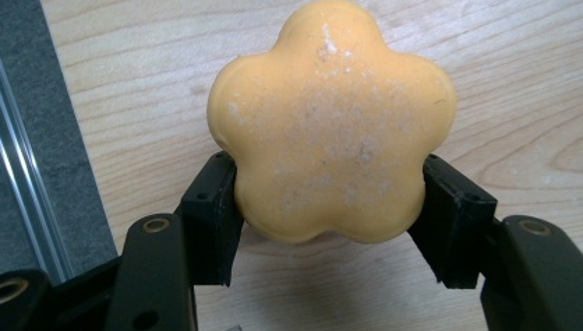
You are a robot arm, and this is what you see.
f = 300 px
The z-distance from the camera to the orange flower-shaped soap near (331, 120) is 0.073 meters.
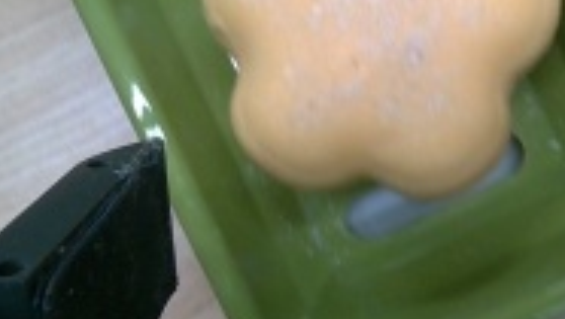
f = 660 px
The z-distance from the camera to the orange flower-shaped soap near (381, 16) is 0.113 meters.
